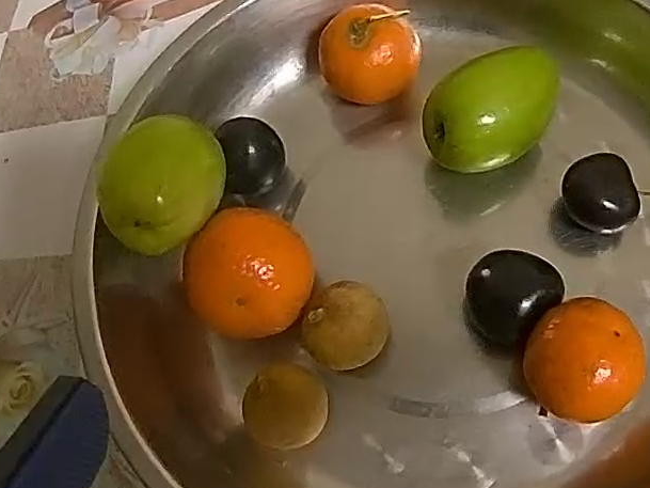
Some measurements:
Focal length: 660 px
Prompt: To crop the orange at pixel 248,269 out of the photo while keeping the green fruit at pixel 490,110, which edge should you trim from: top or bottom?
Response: bottom

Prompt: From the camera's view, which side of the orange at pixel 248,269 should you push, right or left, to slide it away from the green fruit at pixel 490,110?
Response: right

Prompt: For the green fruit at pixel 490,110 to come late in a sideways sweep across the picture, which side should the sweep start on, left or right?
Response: left

